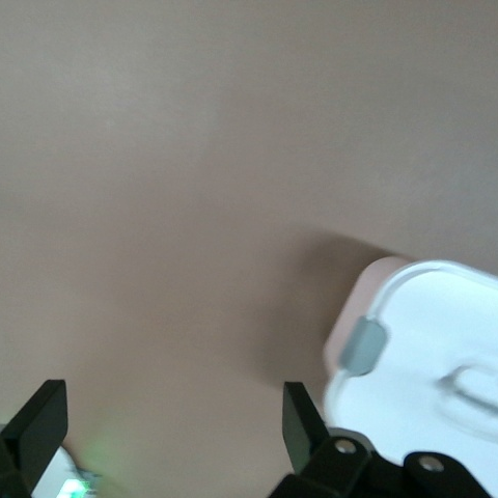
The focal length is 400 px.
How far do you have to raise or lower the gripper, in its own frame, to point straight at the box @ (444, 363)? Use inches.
You'd move 3.3 inches down.
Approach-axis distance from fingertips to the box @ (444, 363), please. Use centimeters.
Roughly 26.9 centimeters.
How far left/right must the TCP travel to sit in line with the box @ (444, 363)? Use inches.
For the box @ (444, 363): 11.0 inches right.
